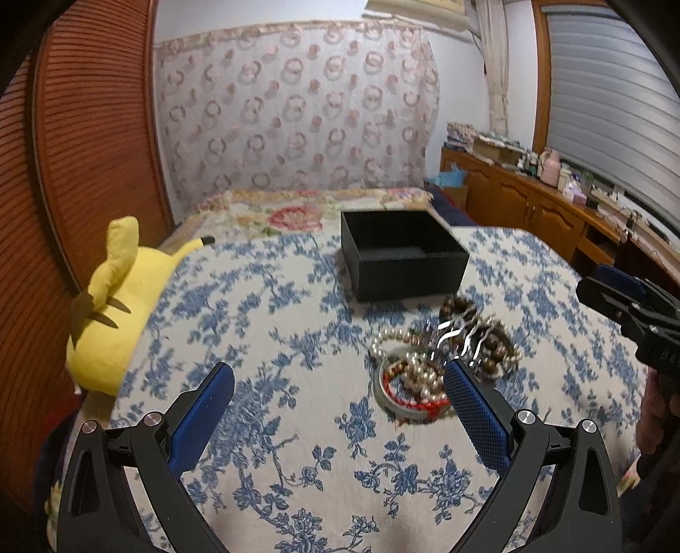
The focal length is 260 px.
Operator: How far away from the viewer does the spot at pixel (331,189) sit?
(1) 8391 millimetres (2) 2118 millimetres (3) 5303 millimetres (4) 3351 millimetres
Robot: (2)
Operator: Tell me the distance from the viewpoint to the spot at pixel (140,358).
(1) 118 millimetres (2) 213 millimetres
Robot: (2)
Operator: Is the yellow plush toy at (115,306) less than 260 millimetres from the camera?
(1) No (2) Yes
Robot: (1)
Operator: i need the depth for the spot at pixel (343,488)
(1) 97 millimetres (2) 140 millimetres
Robot: (2)
